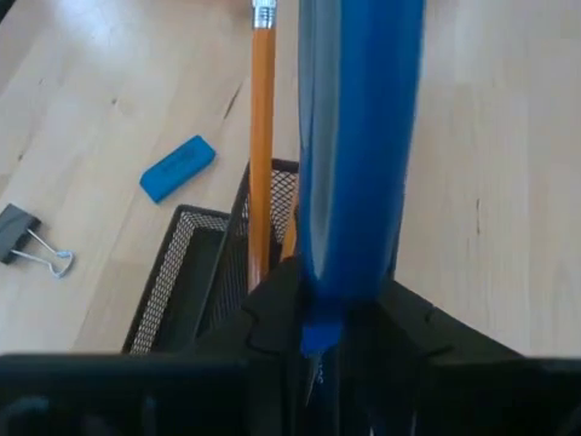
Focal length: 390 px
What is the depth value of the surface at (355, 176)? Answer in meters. approximately 0.064 meters
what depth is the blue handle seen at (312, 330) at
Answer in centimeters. approximately 9.1 centimeters
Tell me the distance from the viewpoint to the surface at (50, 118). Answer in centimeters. approximately 28.2 centimeters
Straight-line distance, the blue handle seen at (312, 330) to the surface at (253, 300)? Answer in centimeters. approximately 2.2 centimeters
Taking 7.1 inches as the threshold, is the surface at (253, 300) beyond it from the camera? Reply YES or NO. NO
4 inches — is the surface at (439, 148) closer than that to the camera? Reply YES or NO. NO
